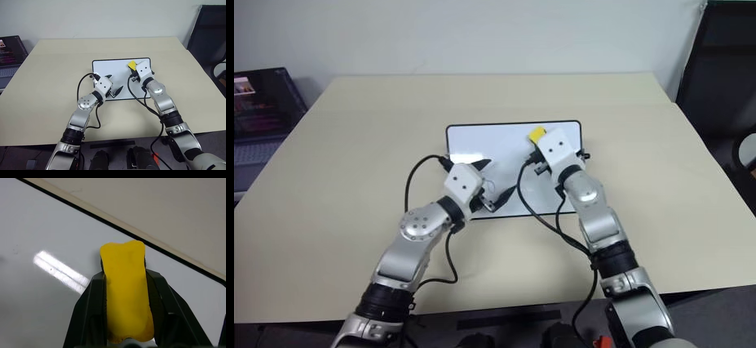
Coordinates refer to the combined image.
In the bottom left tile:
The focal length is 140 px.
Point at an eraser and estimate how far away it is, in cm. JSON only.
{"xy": [125, 284], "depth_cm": 8.9}
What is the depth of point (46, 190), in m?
0.142
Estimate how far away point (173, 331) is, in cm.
6.5
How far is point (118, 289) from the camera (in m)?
0.088
